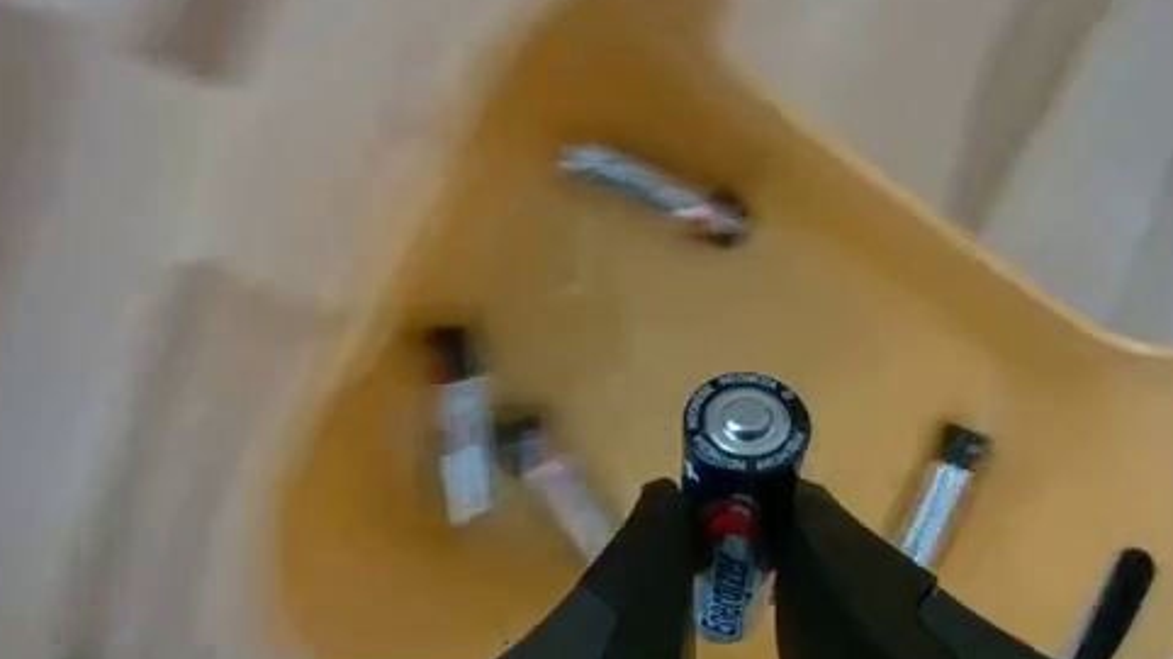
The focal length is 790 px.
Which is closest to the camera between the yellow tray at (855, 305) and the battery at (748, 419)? The battery is closer.
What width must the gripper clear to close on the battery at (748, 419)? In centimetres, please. I'd say 1.2 cm.
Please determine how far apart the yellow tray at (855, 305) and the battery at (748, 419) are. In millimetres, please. Looks like 159 mm.
